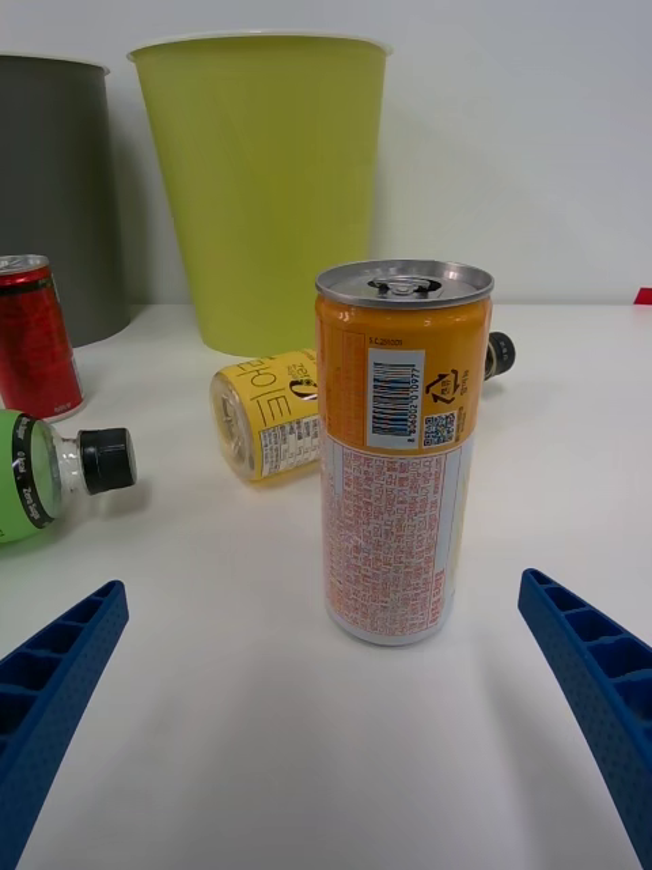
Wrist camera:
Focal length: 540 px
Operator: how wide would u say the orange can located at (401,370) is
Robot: I'd estimate 47 millimeters.
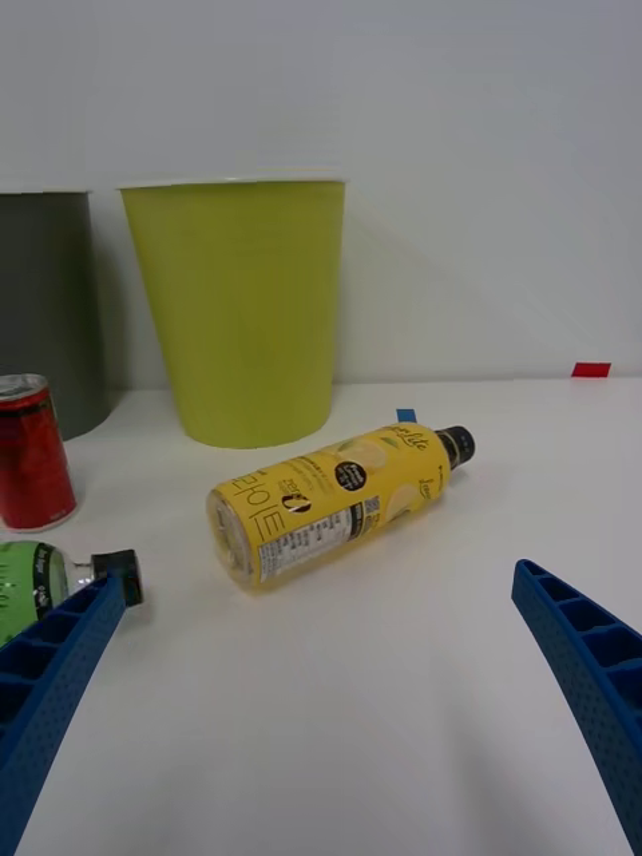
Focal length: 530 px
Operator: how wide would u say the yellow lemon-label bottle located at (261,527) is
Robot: I'd estimate 62 millimeters.
